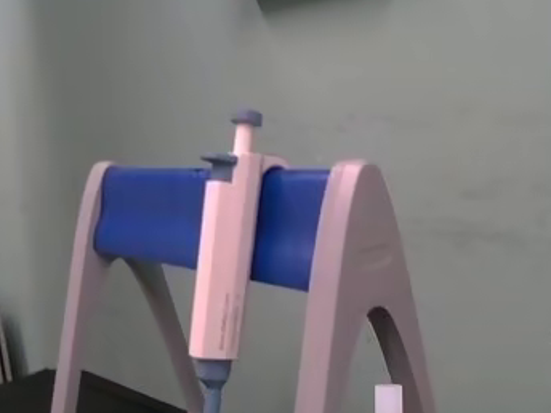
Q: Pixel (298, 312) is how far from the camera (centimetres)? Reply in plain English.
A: The distance from the camera to pixel (298, 312) is 90.0 centimetres.
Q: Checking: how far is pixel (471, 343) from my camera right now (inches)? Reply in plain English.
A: In this image, the depth of pixel (471, 343) is roughly 28.4 inches.
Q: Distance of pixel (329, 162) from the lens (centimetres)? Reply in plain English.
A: The estimated depth of pixel (329, 162) from the camera is 84.2 centimetres.
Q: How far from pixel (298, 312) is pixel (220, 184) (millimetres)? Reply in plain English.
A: The vector from pixel (220, 184) to pixel (298, 312) has a length of 566 millimetres.
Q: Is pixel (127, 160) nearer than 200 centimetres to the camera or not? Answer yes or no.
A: yes
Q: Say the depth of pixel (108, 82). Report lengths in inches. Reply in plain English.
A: The estimated depth of pixel (108, 82) from the camera is 46.6 inches.
